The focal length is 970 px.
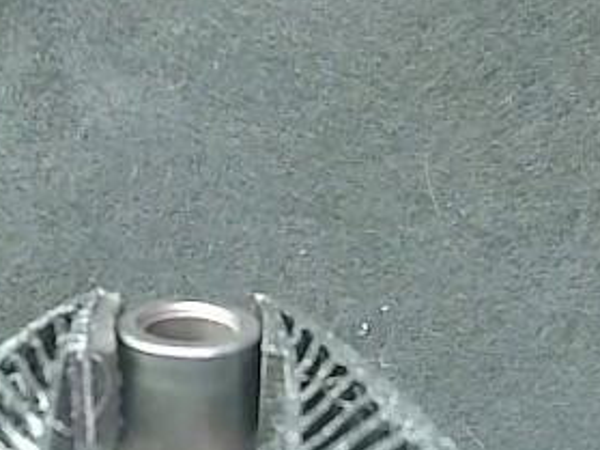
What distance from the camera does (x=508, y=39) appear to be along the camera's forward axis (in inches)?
8.06

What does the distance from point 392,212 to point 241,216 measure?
0.031 m

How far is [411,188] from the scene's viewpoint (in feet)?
0.669

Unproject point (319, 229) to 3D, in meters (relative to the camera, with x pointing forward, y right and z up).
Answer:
(0.205, 0.004, -0.001)

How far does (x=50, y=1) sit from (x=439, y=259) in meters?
0.103

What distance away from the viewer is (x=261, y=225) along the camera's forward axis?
0.206 metres

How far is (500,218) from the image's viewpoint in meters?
0.201

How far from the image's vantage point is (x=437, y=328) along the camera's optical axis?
201 mm

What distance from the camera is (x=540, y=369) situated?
0.648ft

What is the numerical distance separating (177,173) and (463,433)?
78 mm

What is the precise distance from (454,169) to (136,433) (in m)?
0.100

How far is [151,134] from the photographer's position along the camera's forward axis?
211mm

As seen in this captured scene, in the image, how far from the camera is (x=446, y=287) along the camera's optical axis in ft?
0.660

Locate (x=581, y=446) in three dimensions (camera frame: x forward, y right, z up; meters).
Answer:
(0.195, 0.053, -0.042)

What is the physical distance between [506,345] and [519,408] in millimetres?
12

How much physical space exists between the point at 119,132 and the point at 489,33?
0.265 feet

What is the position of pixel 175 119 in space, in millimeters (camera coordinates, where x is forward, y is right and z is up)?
(210, -27, 23)

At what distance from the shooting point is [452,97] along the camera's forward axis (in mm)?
205
